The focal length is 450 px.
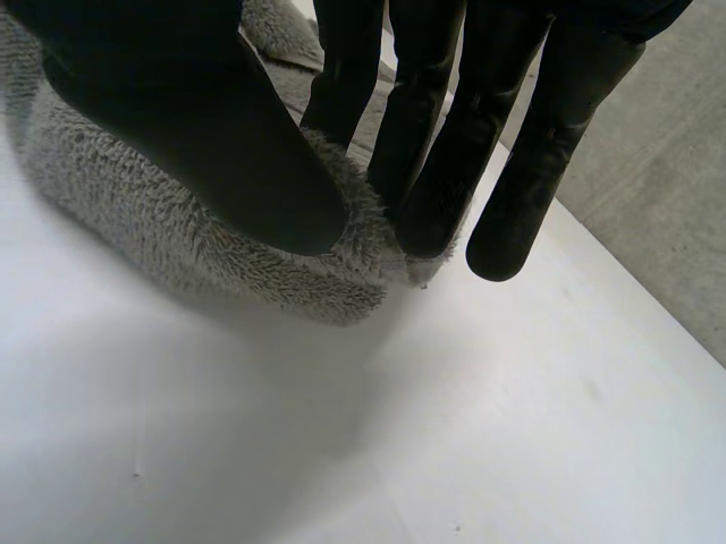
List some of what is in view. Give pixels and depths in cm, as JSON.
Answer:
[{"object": "bare desk", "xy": [342, 455], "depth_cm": 16.1}, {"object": "towel", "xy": [149, 243], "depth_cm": 16.0}]

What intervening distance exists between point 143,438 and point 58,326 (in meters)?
0.045

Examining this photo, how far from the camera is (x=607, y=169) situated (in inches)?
23.77

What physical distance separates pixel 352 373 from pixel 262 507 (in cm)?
6.8

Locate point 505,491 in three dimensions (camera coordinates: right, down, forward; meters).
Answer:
(0.064, 0.098, 0.194)

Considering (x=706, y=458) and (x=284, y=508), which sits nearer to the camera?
(x=284, y=508)

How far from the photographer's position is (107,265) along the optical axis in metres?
0.160

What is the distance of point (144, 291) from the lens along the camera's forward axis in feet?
0.530

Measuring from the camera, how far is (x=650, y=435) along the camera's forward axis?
29.6cm

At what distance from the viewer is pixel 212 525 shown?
125 mm

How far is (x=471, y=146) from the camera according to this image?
125mm

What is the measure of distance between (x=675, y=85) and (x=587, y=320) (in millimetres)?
376

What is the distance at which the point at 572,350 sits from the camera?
1.048 ft

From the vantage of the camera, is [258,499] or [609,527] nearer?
[258,499]

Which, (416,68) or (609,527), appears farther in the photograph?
(609,527)

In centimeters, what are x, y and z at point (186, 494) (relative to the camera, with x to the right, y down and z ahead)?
(-4.9, 6.5, 12.7)

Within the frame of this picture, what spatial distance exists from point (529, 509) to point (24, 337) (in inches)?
8.00

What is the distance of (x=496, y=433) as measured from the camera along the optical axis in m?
0.217
